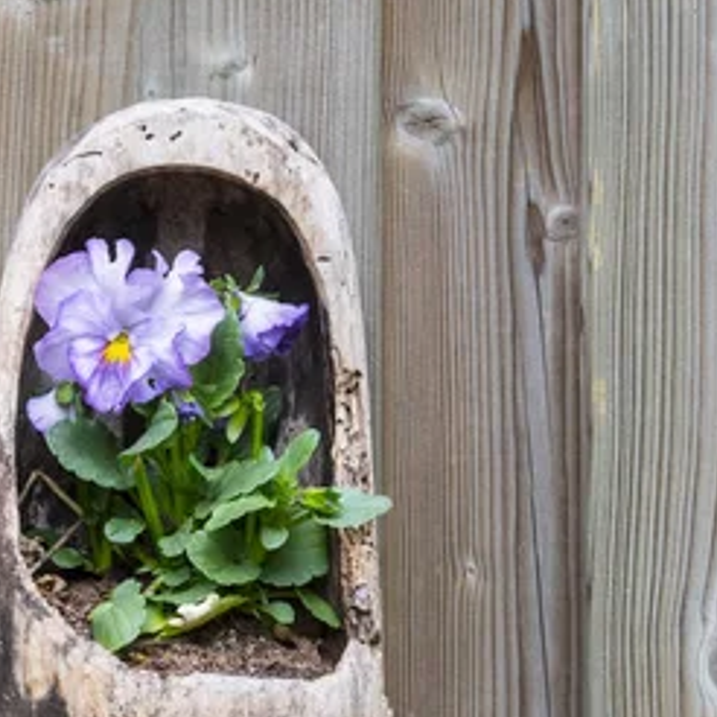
> Pixel (645, 18) from the purple pansy flower at (123, 324), distance in inches?
7.2 inches.
> Looking at this photo, what's the depth of pixel (418, 642) in inches?
28.4 inches.
> Report the depth value at the purple pansy flower at (123, 324). (Unit: inches)
25.7 inches.
